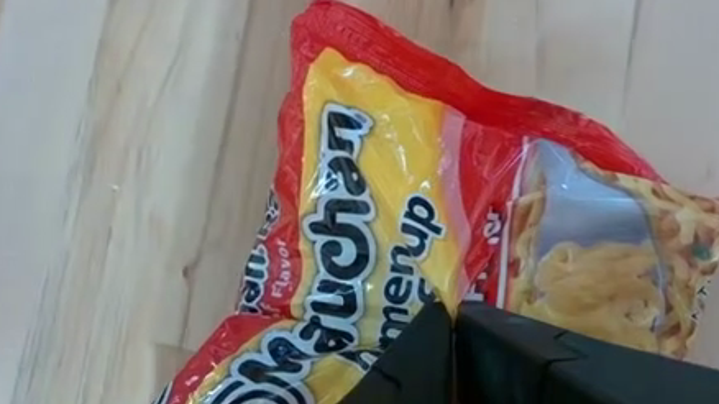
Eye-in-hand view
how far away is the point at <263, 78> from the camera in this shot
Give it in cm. 17.7cm
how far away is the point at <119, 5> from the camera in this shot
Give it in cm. 19.7cm
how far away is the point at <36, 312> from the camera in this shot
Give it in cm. 18.0cm
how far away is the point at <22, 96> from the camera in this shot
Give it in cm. 20.0cm
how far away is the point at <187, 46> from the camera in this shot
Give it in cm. 18.7cm
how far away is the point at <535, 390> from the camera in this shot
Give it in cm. 6.2cm
